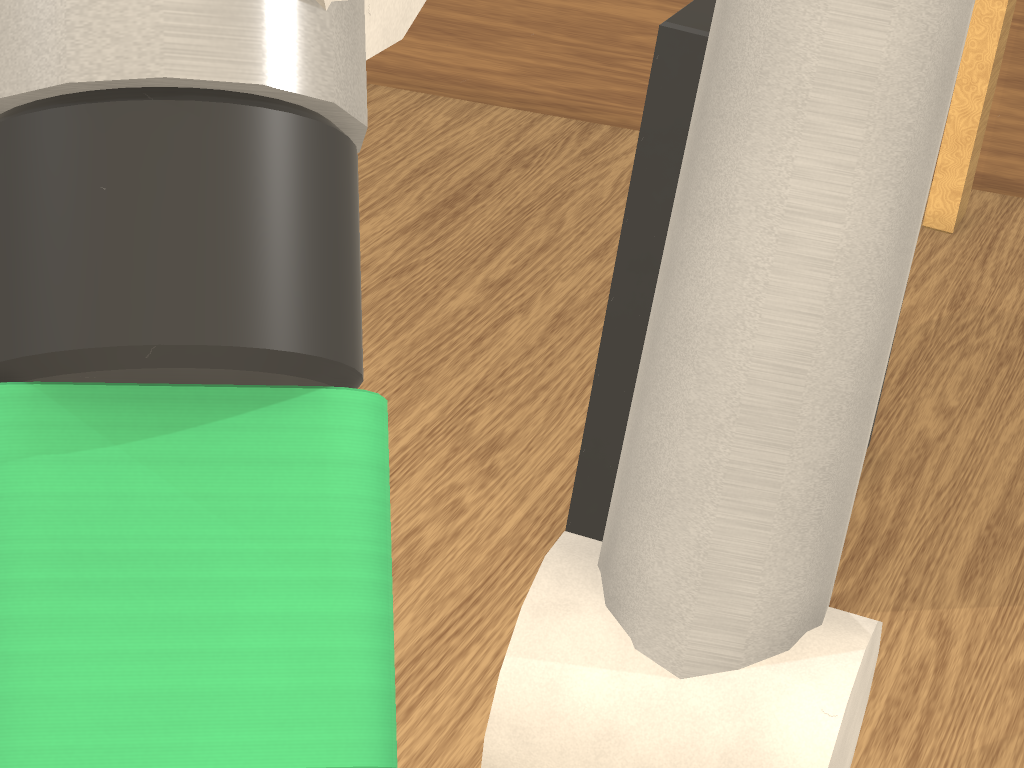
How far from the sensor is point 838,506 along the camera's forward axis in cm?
73.2

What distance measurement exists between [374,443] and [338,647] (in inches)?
1.33

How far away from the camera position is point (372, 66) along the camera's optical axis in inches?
168.28

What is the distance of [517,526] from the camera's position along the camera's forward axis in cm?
286.2

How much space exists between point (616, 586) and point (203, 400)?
0.347m

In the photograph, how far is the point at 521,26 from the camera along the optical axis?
13.882 ft

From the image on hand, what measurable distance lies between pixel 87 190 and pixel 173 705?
7.9 cm

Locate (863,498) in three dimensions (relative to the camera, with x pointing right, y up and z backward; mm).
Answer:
(412, -134, -3077)

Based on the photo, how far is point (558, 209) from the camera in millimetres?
3858

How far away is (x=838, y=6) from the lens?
675mm

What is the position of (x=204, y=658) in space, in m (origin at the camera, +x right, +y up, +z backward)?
(-0.047, -0.042, -0.403)

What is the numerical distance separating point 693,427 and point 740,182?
0.228ft

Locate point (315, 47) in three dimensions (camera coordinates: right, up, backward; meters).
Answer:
(-0.031, 0.053, -0.415)

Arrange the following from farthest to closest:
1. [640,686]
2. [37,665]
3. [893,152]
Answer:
1. [640,686]
2. [893,152]
3. [37,665]

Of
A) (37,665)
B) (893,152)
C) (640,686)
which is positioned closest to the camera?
(37,665)

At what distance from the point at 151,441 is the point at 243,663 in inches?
1.46

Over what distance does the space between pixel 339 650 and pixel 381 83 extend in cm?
391.6

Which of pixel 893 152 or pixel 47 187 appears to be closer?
pixel 47 187

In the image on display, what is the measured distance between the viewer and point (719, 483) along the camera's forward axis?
71.7cm

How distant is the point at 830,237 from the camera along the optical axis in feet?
2.277

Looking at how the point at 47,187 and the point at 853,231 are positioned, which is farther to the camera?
the point at 853,231

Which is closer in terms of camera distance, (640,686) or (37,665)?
(37,665)

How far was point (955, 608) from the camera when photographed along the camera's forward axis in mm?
2848
